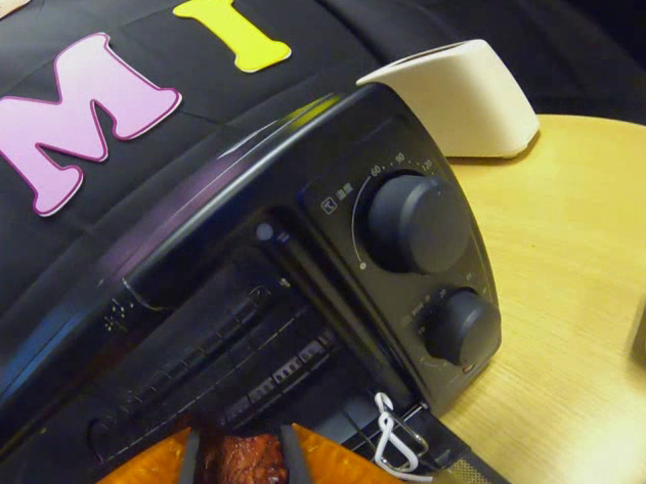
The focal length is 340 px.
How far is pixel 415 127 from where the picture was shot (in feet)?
0.35

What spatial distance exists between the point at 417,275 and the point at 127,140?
0.58 metres

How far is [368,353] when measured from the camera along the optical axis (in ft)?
0.40

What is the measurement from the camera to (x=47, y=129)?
0.42m

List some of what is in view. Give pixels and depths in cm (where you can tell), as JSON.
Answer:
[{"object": "black toaster oven", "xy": [224, 250], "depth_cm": 8.1}, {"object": "light wooden table", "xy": [572, 321]}, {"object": "white clip", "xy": [393, 439], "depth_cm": 12.9}, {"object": "cream-coloured box-like appliance", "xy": [460, 96], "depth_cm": 32.1}]

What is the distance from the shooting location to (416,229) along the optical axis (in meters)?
0.10

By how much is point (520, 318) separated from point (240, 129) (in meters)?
0.58

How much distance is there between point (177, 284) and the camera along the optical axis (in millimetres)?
76

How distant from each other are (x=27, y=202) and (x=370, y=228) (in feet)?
1.99

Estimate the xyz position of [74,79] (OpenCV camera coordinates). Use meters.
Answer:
(-0.422, -0.389, 0.433)

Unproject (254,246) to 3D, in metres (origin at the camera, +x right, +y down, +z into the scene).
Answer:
(-0.018, 0.001, 0.087)

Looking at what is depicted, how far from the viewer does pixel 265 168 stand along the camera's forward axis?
84 mm

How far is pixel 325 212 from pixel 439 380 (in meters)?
0.11

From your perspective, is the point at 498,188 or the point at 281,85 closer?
the point at 498,188

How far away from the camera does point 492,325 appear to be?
13.0cm

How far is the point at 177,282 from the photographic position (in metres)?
0.08

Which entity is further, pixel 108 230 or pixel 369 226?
pixel 108 230

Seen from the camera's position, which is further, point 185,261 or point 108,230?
point 108,230
